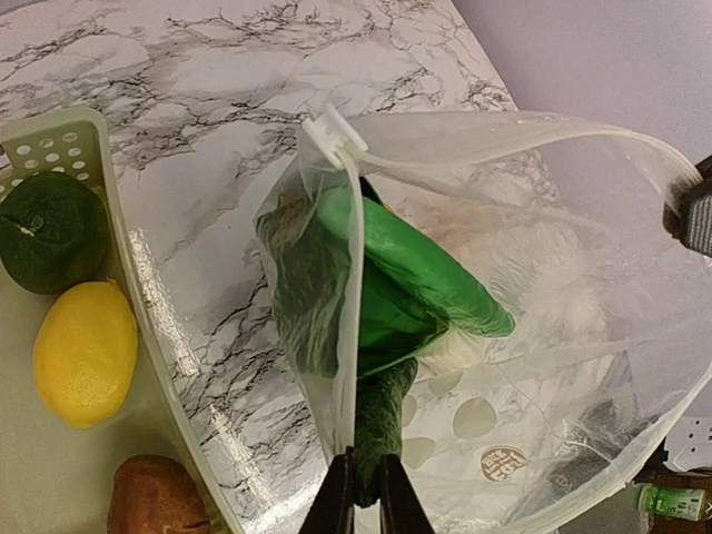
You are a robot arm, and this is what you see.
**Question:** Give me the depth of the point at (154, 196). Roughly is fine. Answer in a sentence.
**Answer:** From where the picture was taken, the point at (154, 196) is about 24 cm away.

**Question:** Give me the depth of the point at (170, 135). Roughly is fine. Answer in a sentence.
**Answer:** From where the picture was taken, the point at (170, 135) is about 25 cm away.

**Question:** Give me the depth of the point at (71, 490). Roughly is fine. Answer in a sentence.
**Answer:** From where the picture was taken, the point at (71, 490) is about 17 cm away.

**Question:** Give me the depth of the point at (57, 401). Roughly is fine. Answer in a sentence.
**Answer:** From where the picture was taken, the point at (57, 401) is about 15 cm away.

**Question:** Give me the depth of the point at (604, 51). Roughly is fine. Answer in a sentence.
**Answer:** From where the picture was taken, the point at (604, 51) is about 40 cm away.

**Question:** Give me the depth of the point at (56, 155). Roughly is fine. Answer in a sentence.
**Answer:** From where the picture was taken, the point at (56, 155) is about 16 cm away.

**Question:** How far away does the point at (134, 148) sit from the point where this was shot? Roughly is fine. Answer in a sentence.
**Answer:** The z-distance from the camera to the point at (134, 148) is 24 cm.

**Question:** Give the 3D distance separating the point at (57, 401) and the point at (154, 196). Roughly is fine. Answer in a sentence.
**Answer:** A straight line from the point at (57, 401) to the point at (154, 196) would be 16 cm long.

